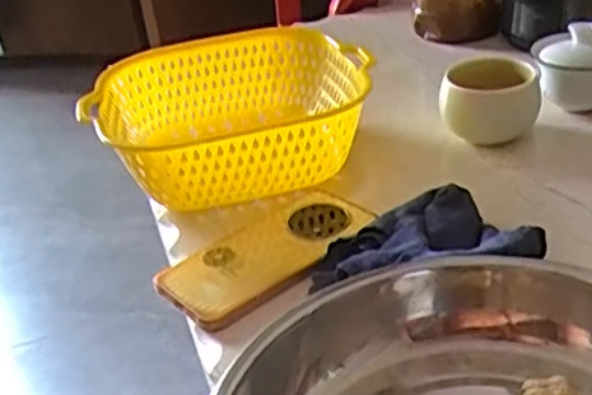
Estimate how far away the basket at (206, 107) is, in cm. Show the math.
Edge pixels: (76, 119), (374, 64)
Physical size ≈ 27.3 cm
Apparent size = √((374 − 76)² + (119 − 64)²) = 303 px
Focal length ≈ 770 px
Depth = focal length × physical size ÷ apparent size = 770 × 27.3 ÷ 303 = 69.4 cm
